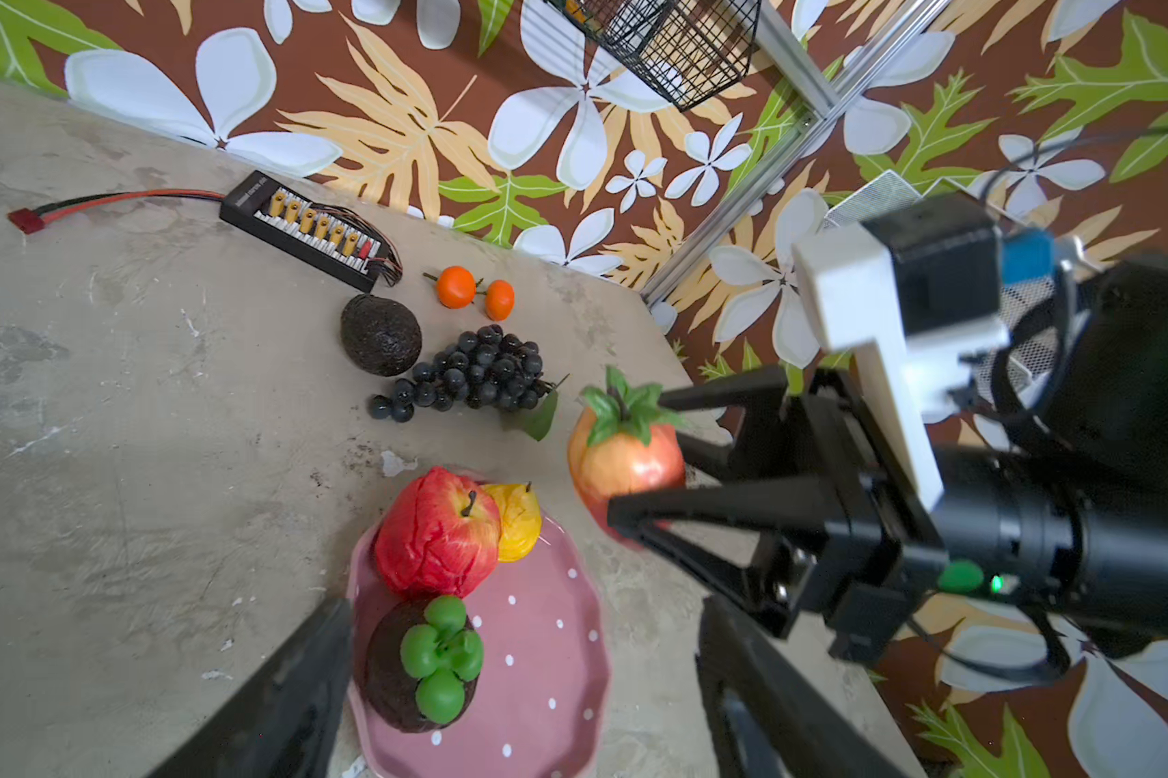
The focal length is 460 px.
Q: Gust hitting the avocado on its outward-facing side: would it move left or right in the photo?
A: Right
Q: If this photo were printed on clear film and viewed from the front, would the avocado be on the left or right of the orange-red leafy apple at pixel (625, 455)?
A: Left
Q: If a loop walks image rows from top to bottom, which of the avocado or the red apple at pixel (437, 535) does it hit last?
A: The red apple
